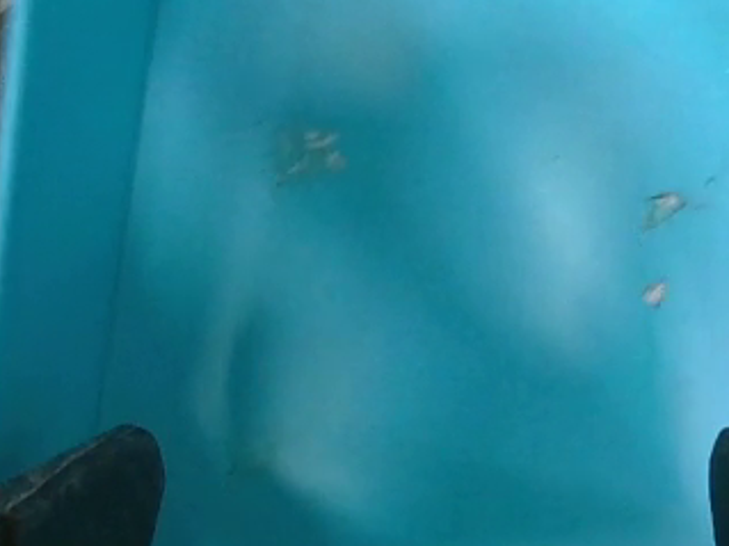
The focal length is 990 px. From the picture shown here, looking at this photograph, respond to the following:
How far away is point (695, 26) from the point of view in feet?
0.530

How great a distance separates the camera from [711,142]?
164 millimetres

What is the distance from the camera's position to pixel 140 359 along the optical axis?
0.595 ft

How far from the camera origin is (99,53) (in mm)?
156

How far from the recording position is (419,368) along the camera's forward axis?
0.578 feet

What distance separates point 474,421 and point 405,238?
35mm

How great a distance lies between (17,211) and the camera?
143 millimetres

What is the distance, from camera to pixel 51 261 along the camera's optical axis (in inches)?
6.12

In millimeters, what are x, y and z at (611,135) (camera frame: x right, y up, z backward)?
(42, 23, -165)

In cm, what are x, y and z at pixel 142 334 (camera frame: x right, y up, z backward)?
(-3.9, -1.1, -18.1)

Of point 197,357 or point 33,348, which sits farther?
point 197,357

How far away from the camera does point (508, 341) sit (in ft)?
0.564

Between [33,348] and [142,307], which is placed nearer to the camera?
[33,348]

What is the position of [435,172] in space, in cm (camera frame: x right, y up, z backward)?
(1.3, 1.7, -17.1)

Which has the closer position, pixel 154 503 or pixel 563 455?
pixel 154 503

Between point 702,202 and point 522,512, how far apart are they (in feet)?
0.210

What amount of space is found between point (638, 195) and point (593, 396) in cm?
3.6

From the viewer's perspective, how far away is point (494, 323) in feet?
0.564

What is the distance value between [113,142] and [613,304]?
0.287 ft
